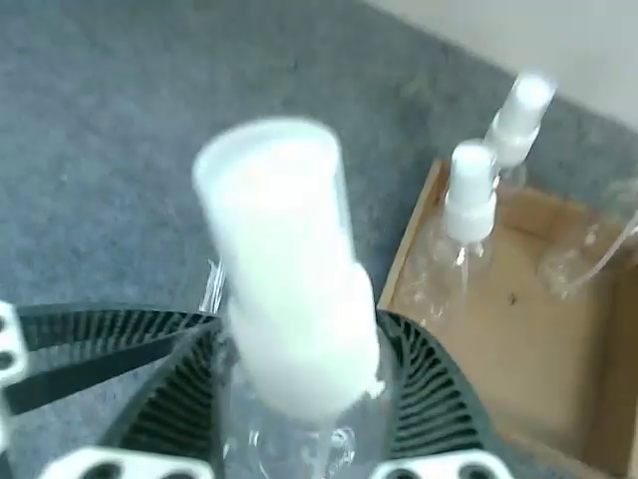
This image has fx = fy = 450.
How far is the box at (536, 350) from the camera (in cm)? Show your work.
True span ~ 16.5 cm
Endpoints: (536, 191), (536, 457)
Apparent span = 457 - 191 = 266 px
Distance from the camera = focal length * true span / apparent span = 450 * 16.5 / 266 = 27.9 cm
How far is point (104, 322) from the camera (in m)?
0.143
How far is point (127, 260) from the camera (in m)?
0.324
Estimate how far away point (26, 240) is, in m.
0.332
